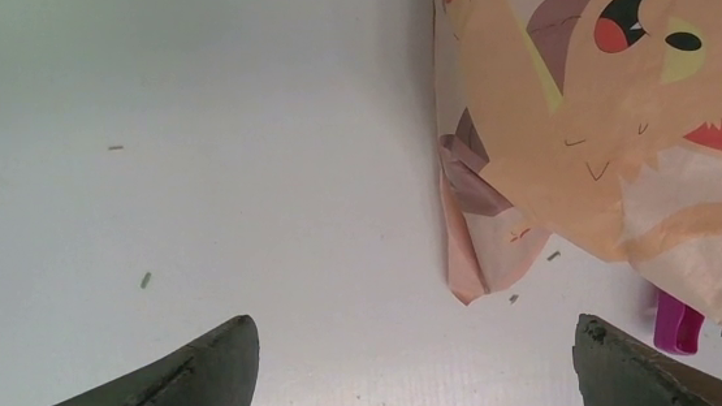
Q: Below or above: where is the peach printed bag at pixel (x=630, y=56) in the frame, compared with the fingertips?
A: above
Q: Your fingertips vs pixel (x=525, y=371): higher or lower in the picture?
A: higher
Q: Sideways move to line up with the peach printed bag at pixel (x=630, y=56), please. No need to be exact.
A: 0.09 metres to the right
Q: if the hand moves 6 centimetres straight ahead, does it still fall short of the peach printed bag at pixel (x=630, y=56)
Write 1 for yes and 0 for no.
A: 1
